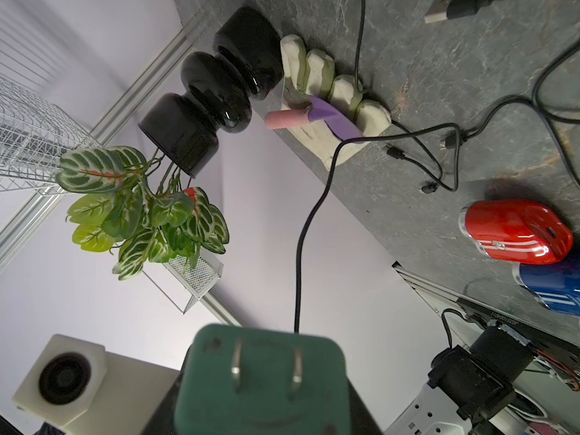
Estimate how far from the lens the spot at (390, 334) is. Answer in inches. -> 31.2 inches
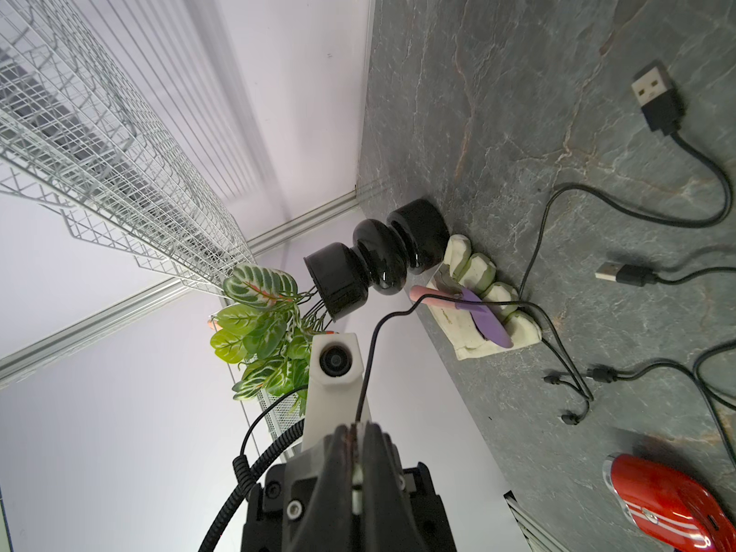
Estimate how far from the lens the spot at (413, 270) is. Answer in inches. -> 16.9 inches
